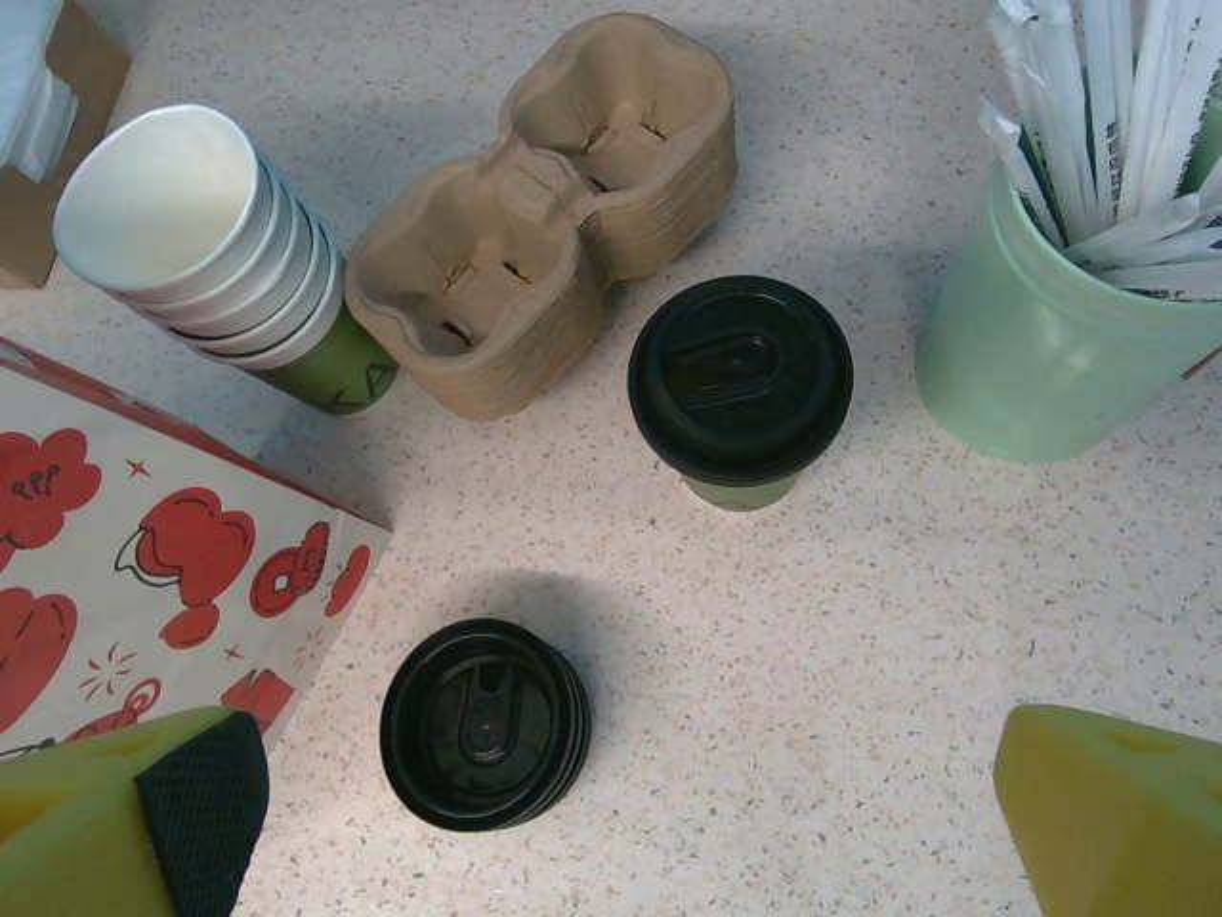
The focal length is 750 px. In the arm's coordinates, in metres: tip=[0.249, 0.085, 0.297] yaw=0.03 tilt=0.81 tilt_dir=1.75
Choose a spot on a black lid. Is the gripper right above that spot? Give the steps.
Black lid: pixel (743, 392)
Spot straight below the gripper: (716, 733)
Offset right in the image ≈ 0.022 m
Offset up in the image ≈ 0.122 m
Image right, in the arm's axes = (cos(yaw), sin(yaw)) = (cos(0.03), sin(0.03)) = (1.000, 0.030)
Image up, in the arm's axes = (-sin(yaw), cos(yaw)) = (-0.030, 1.000)
Move = offset right · image right + offset up · image up = 0.022 · (1.000, 0.030) + 0.122 · (-0.030, 1.000) = (0.018, 0.123) m
Goal = tip + move = (0.249, 0.085) + (0.018, 0.123) = (0.267, 0.208) m
Length of the move = √(0.018² + 0.123²) = 0.124 m
Lined up (within 0.02 m)? 0.124 ≥ 0.02, so no
